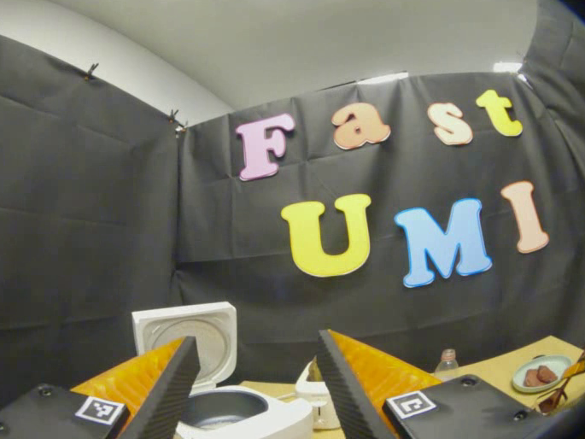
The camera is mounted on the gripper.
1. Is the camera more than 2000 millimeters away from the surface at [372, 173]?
no
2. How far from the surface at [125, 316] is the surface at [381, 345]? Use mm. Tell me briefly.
The surface at [125, 316] lies at a distance from the surface at [381, 345] of about 968 millimeters.
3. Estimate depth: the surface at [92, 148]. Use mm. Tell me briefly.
The surface at [92, 148] appears at a camera distance of 840 millimeters.
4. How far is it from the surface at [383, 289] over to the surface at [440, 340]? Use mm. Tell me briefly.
The surface at [383, 289] and the surface at [440, 340] sit about 316 millimeters from each other.
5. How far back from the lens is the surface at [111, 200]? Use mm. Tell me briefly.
The z-distance from the camera to the surface at [111, 200] is 910 millimeters.
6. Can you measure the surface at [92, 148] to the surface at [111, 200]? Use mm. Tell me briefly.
The Euclidean distance from the surface at [92, 148] to the surface at [111, 200] measures 263 millimeters.
